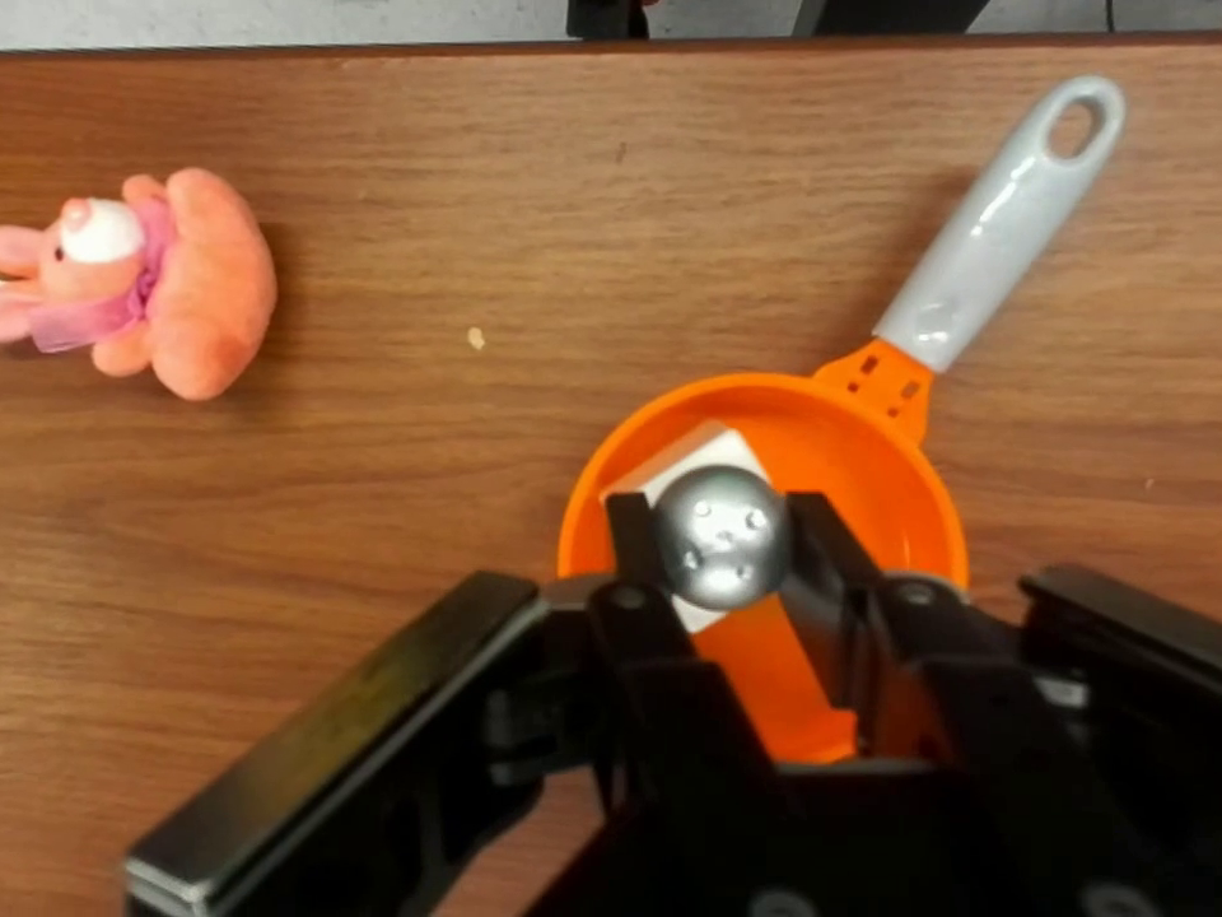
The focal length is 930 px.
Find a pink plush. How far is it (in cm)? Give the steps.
Position in the image: (147, 275)
Edges: (103, 370), (152, 178)
Span in pixels = √((152 - 103)² + (370 - 178)²) = 198 px
True span ≈ 4.9 cm
Depth = focal length · true span / span in pixels = 930 · 4.9 / 198 = 23.0 cm
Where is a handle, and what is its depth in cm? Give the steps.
Position in the image: (1029, 189)
Edges: (970, 191), (1046, 246)
Span in pixels = √((1046 - 970)² + (246 - 191)²) = 94 px
True span ≈ 1.9 cm
Depth = focal length · true span / span in pixels = 930 · 1.9 / 94 = 18.8 cm
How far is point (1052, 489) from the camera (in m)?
0.227
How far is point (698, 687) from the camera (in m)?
0.101
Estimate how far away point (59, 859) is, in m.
0.266
